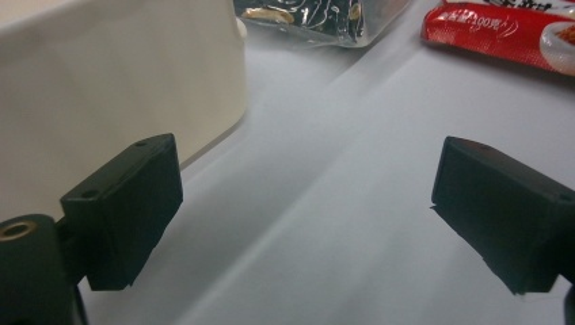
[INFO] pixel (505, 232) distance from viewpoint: 7.1 centimetres
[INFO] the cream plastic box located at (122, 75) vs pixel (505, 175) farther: the cream plastic box located at (122, 75)
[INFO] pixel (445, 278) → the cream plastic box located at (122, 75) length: 14.5 centimetres
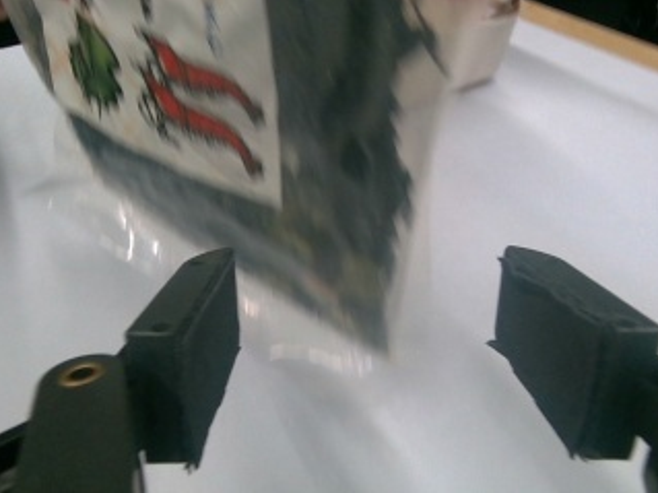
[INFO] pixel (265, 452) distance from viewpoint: 15.9 centimetres
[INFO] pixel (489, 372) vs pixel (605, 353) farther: pixel (489, 372)
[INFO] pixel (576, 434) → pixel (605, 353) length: 1.7 centimetres
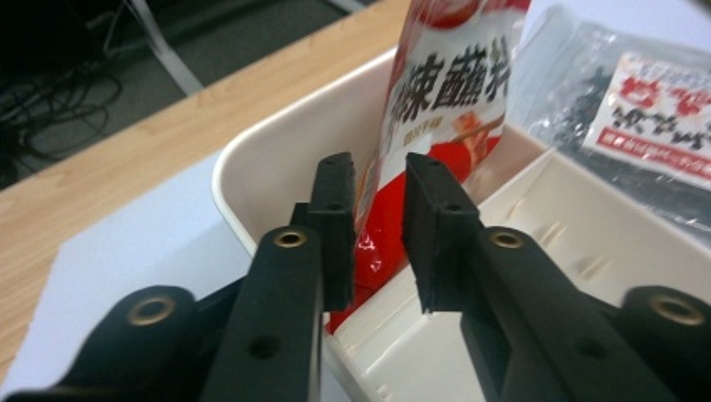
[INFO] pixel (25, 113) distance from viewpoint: 130.2 centimetres
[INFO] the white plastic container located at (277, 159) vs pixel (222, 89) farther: pixel (222, 89)
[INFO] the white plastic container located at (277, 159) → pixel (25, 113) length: 166.2 centimetres
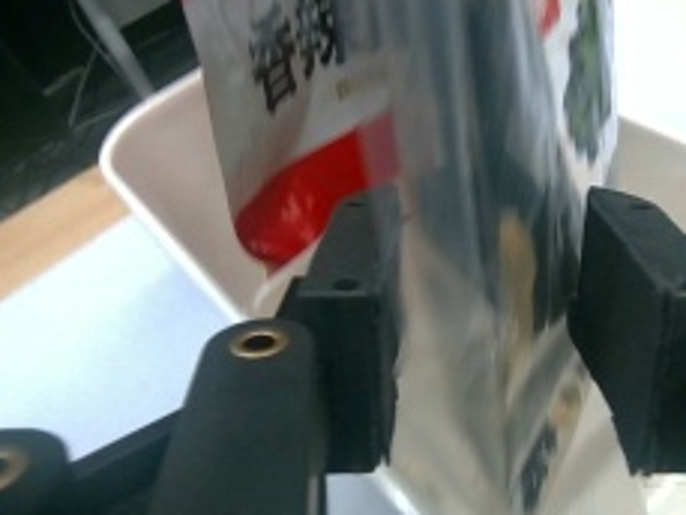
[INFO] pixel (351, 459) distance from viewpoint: 8.8 centimetres
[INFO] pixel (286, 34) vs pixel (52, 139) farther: pixel (52, 139)
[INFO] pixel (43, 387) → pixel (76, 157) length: 154.0 centimetres
